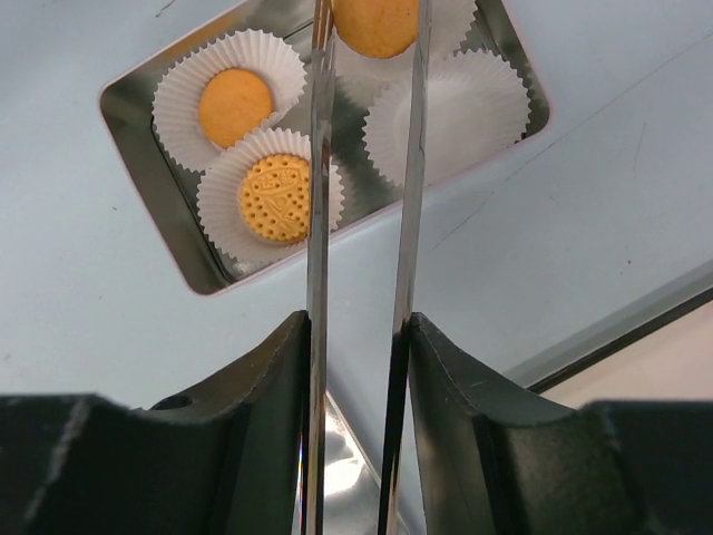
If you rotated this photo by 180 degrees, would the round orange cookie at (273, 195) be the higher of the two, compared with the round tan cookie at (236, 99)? yes
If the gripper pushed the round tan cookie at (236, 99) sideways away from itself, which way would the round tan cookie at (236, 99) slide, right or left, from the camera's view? left
